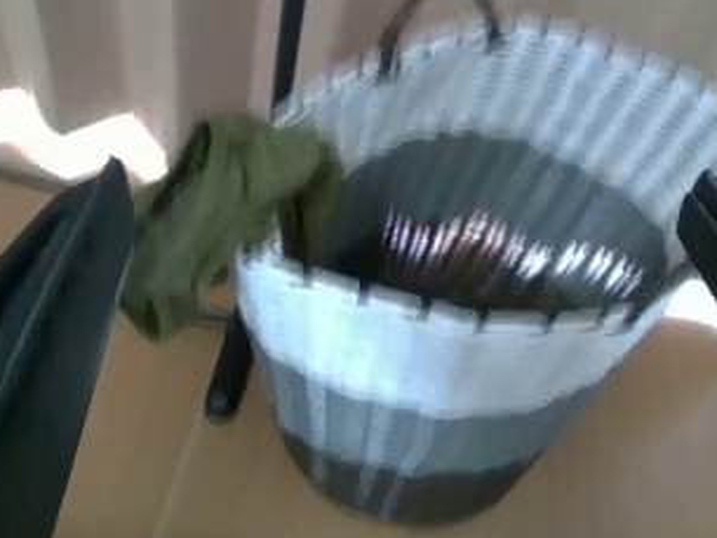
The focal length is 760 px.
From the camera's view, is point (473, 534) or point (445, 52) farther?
point (473, 534)

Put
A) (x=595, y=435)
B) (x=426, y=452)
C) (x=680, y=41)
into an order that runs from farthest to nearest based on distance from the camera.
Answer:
(x=595, y=435) > (x=680, y=41) > (x=426, y=452)

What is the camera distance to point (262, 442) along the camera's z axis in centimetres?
94.6

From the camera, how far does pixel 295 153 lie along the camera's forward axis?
548 millimetres

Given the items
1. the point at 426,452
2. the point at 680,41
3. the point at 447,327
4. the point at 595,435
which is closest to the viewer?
the point at 447,327

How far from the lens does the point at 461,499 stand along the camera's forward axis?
850mm

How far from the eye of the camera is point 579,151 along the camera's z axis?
87.8 centimetres

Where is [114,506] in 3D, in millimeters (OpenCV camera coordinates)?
(-274, 267, 870)

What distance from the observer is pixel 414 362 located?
1.886 feet

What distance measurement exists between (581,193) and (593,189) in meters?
0.016

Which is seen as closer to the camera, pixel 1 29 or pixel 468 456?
pixel 468 456

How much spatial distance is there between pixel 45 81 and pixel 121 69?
0.106 metres

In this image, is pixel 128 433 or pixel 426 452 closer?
pixel 426 452

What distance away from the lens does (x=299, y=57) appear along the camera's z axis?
998 mm

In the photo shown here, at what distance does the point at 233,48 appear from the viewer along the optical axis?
1.014 metres

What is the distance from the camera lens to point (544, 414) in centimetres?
65.4

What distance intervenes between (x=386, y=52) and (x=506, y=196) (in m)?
0.328

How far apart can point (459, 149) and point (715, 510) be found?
1.971 ft

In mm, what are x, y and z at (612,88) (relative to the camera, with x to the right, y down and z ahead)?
(273, -194, 807)

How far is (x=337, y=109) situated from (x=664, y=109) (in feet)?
1.213

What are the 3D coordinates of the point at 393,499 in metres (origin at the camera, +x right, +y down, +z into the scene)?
(0.040, 0.250, 0.844)

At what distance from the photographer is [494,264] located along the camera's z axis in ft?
3.325

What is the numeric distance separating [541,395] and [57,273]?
51.3cm
